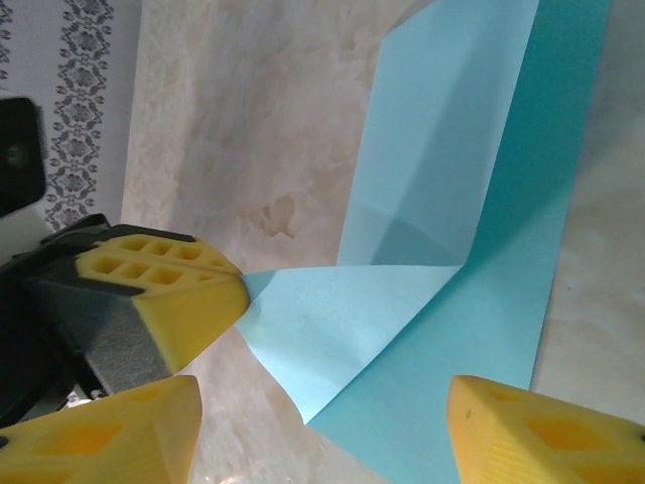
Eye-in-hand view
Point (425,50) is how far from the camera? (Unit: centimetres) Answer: Roughly 17.0 centimetres.
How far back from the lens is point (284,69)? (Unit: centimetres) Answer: The camera is 26.4 centimetres from point (284,69).
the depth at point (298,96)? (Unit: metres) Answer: About 0.249 metres.
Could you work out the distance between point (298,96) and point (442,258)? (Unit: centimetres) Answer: Close to 14.9 centimetres.
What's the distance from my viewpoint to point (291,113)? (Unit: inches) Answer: Close to 10.0 inches.
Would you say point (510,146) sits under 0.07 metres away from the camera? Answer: no
